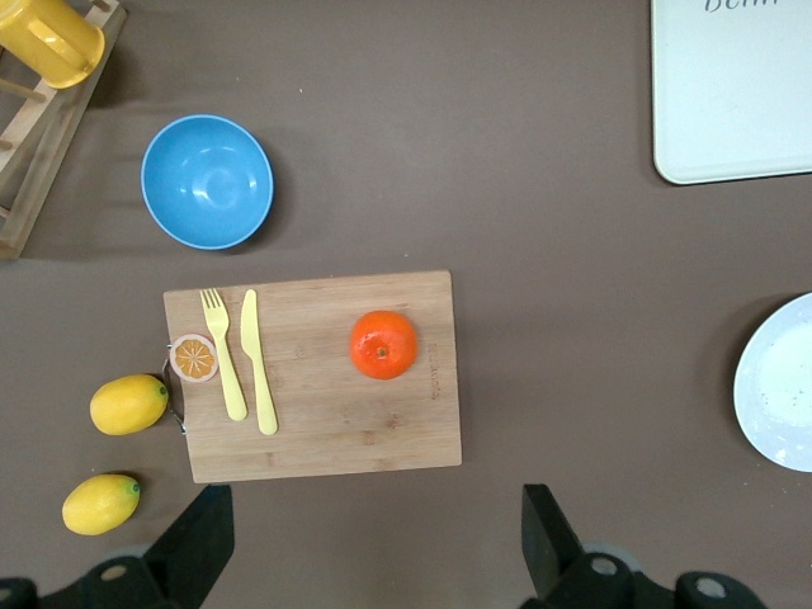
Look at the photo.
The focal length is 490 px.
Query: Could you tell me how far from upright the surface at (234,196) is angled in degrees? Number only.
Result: 84
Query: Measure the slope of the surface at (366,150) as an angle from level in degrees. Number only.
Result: 0
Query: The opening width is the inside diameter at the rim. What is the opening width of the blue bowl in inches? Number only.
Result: 5
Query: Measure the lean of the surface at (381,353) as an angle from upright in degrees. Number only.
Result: 85
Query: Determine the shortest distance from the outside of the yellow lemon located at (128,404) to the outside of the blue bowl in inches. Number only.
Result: 6
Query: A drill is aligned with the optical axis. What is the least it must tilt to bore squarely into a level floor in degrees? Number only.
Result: 9
